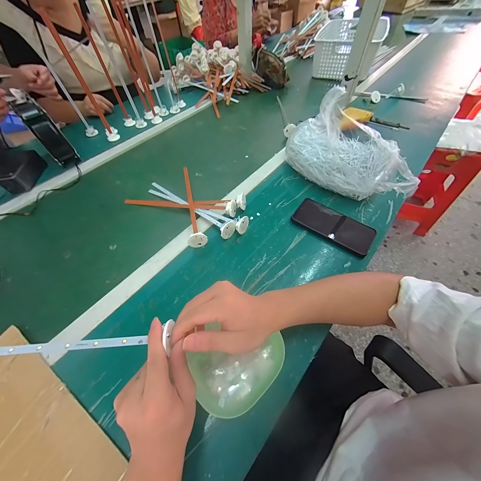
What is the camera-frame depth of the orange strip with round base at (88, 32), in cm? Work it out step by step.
Opposite edges: (76, 5), (128, 126)
Physical size across the view ≈ 41.2 cm
Size in the image = √((128 - 76)² + (126 - 5)²) = 132 px
Focal length ≈ 210 px
Distance = focal length · physical size / size in the image = 210 · 41.2 / 132 = 65.5 cm
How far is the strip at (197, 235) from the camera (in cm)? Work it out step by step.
Opposite edges: (185, 167), (191, 247)
Physical size across the view ≈ 19.2 cm
Size in the image = √((191 - 185)² + (247 - 167)²) = 80 px
Distance = focal length · physical size / size in the image = 210 · 19.2 / 80 = 50.4 cm
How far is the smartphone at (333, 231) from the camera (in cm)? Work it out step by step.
Opposite edges: (296, 209), (370, 246)
Physical size across the view ≈ 17.8 cm
Size in the image = √((370 - 296)² + (246 - 209)²) = 83 px
Distance = focal length · physical size / size in the image = 210 · 17.8 / 83 = 45.0 cm
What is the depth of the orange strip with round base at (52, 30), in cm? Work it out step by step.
Opposite edges: (43, 9), (115, 141)
Physical size across the view ≈ 43.1 cm
Size in the image = √((115 - 43)² + (141 - 9)²) = 150 px
Distance = focal length · physical size / size in the image = 210 · 43.1 / 150 = 60.3 cm
